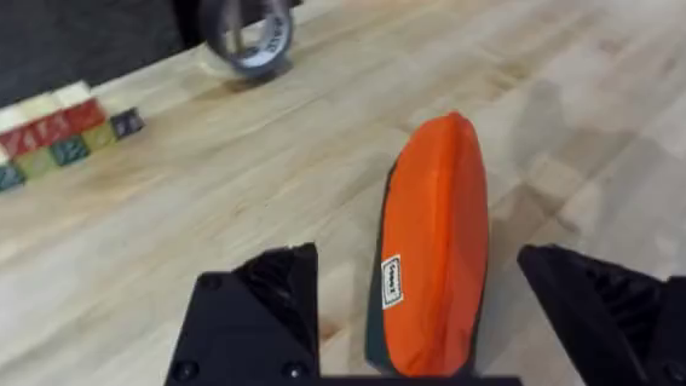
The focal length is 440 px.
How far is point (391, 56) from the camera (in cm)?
56.4
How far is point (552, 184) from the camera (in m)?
0.437
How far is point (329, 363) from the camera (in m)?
0.322
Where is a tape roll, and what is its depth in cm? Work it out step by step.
Location: (254, 58)
Endpoints: (206, 38), (290, 38)
Apparent size = 290 − 206 = 84 px
True size ≈ 9.5 cm
Depth = focal length × true size / apparent size = 440 × 9.5 / 84 = 49.8 cm
